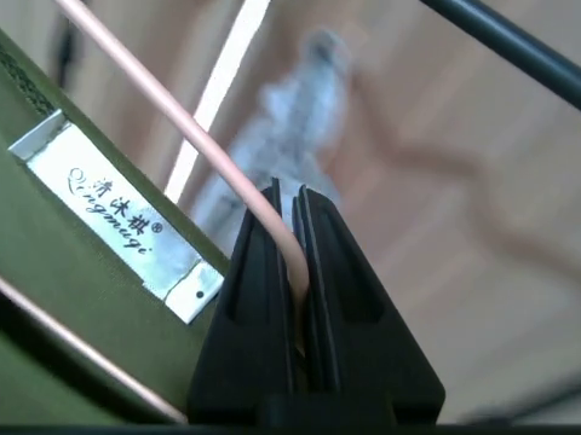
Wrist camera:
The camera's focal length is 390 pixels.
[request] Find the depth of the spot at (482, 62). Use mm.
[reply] 486 mm
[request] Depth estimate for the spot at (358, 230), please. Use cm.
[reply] 68.6 cm
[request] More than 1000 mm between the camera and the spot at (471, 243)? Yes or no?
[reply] no
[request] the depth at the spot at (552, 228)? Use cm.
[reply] 55.8 cm
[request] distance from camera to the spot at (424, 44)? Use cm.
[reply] 49.8 cm
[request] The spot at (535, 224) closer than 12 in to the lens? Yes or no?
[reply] no
